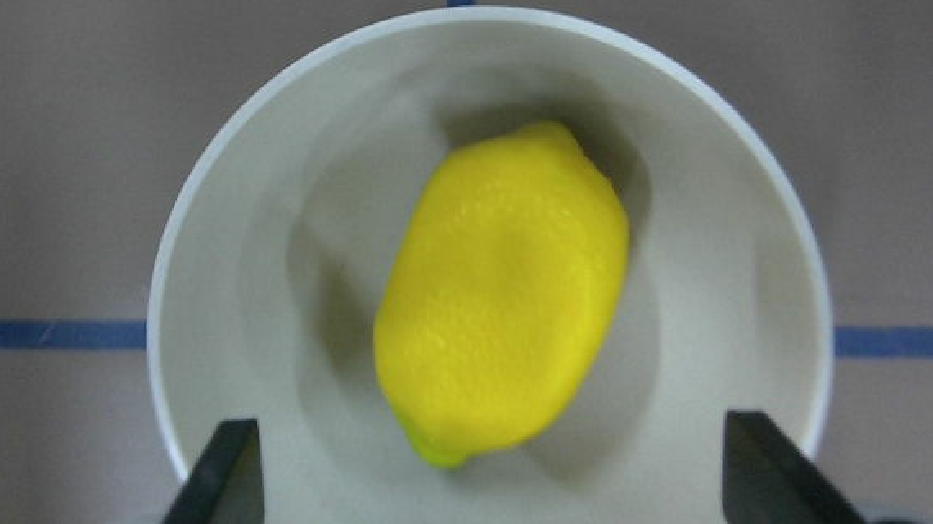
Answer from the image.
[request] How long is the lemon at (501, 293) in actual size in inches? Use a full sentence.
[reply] The longest visible dimension of the lemon at (501, 293) is 3.8 inches.
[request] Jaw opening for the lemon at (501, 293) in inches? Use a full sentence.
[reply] For the lemon at (501, 293), the width is 2.2 inches.
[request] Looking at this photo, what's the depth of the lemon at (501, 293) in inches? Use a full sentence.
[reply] The lemon at (501, 293) is at a depth of 7.1 inches.
